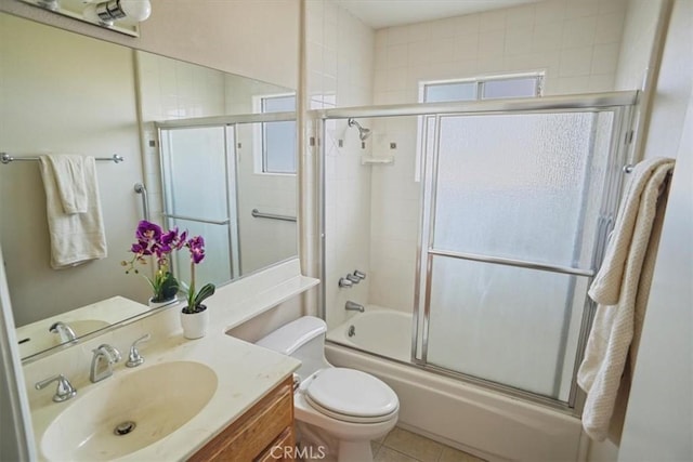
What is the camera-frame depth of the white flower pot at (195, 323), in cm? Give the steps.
Opposite edges: (206, 308), (185, 337)
Physical size across the line of sight ≈ 14.2 cm
Size in the image = sqrt((206 - 185)^2 + (337 - 308)^2) = 36 px
Focal length ≈ 360 px
Distance = focal length * physical size / size in the image = 360 * 14.2 / 36 = 142.0 cm
